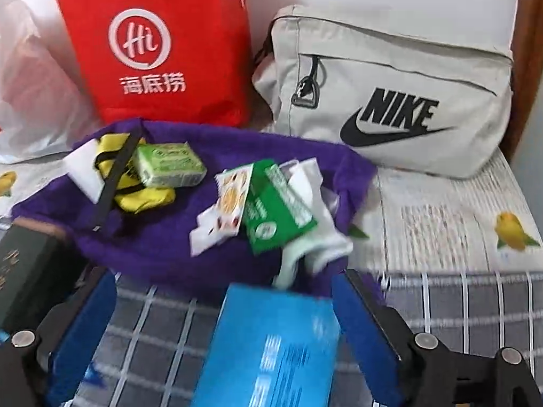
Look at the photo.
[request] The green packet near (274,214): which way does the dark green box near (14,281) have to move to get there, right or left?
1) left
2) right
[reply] 2)
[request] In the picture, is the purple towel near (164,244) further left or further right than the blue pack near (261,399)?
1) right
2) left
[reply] 2)
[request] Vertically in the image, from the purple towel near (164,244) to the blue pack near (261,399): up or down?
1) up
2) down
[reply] 2)
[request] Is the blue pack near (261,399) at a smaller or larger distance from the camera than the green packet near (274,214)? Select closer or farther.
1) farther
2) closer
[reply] 2)
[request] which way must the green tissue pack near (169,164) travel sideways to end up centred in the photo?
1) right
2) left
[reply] 1)
